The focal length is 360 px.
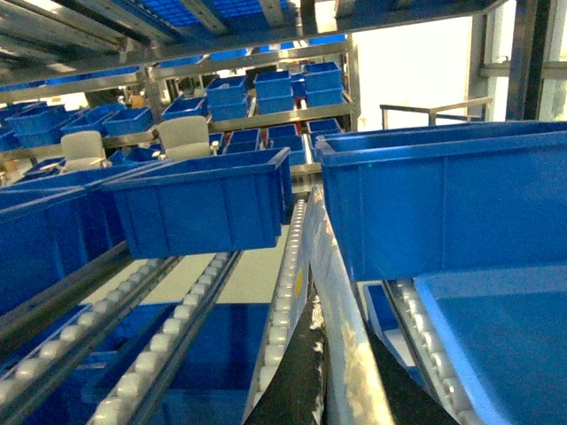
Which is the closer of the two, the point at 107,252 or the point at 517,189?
the point at 517,189

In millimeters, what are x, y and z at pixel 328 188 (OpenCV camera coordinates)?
(47, -41, 456)

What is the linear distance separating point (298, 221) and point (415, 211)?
1.505ft

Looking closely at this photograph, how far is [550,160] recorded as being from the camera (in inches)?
16.26

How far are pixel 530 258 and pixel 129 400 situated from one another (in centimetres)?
49.1

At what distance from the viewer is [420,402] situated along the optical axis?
0.063m

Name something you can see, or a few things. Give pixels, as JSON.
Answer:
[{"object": "bag", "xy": [351, 373]}]

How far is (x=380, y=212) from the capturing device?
0.440 meters

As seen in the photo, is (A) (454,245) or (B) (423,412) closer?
(B) (423,412)

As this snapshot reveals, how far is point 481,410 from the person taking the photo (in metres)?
0.252

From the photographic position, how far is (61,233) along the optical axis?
2.133ft

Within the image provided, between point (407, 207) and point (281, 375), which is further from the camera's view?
point (407, 207)

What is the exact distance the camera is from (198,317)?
53.6cm

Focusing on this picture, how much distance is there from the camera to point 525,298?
422 millimetres

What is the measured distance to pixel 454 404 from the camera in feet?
0.989

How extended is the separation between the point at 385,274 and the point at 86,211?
0.593 metres

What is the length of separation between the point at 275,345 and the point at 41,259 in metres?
0.461

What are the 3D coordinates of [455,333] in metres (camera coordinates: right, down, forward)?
(0.173, 0.119, 0.374)
